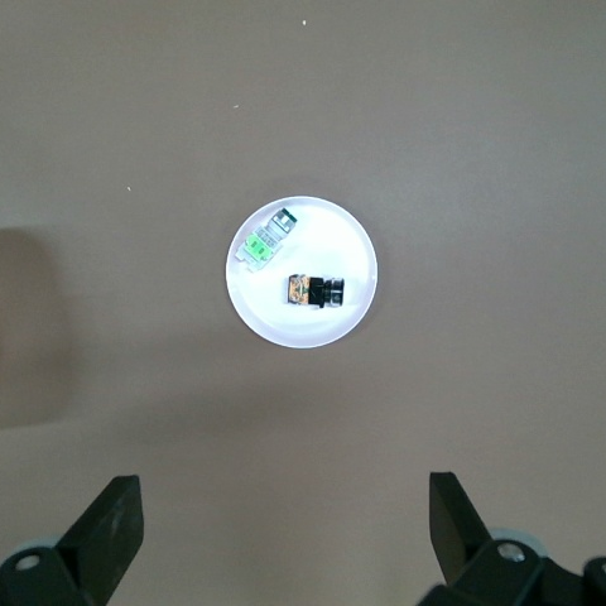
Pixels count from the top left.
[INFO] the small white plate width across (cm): 19
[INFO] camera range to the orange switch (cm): 59
